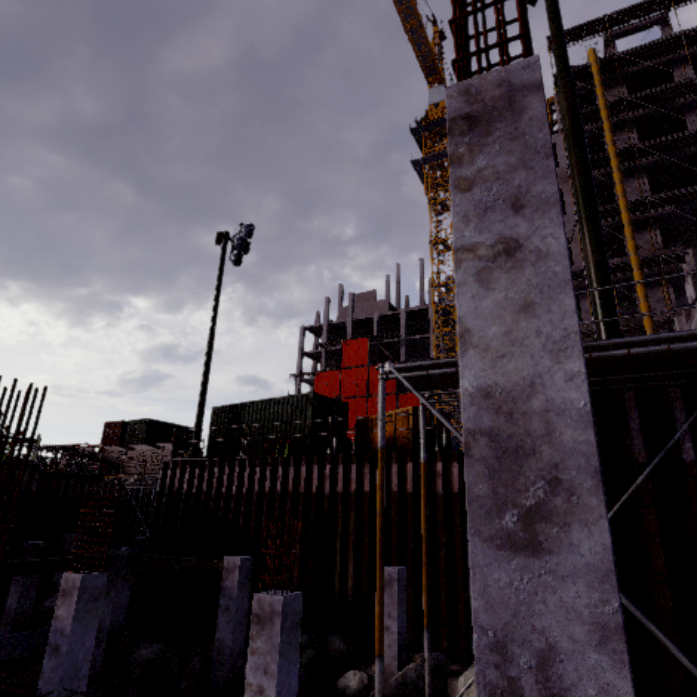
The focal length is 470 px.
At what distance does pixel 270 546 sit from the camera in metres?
8.44

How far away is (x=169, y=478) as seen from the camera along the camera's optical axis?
65.3ft

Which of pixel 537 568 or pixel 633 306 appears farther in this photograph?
pixel 633 306

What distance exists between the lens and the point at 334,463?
54.8 feet

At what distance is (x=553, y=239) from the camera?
245 cm

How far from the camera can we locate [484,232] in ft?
8.71

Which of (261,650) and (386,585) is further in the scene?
(386,585)

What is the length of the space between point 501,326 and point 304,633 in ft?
52.4

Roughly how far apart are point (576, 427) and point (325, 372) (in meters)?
61.7

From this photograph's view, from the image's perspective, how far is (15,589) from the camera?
18.5 m

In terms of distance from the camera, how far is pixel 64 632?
9.97 metres

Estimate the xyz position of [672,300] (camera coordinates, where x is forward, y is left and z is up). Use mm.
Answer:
(27111, -19172, 2877)

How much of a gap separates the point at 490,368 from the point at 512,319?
0.28 metres

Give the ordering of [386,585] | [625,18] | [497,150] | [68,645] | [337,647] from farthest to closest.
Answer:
1. [625,18]
2. [337,647]
3. [386,585]
4. [68,645]
5. [497,150]

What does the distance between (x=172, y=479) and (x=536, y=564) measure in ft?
65.7

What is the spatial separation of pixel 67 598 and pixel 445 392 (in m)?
9.08

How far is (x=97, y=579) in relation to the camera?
10500 millimetres

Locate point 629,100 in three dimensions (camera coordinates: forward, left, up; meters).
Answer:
(30.50, -18.93, 16.72)

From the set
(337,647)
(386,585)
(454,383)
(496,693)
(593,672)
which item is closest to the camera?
(593,672)

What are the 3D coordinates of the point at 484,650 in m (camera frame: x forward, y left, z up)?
(2.06, -0.59, -1.29)

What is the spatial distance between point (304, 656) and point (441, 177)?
5299cm

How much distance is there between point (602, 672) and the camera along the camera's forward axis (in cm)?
185

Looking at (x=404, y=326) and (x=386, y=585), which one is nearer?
(x=386, y=585)
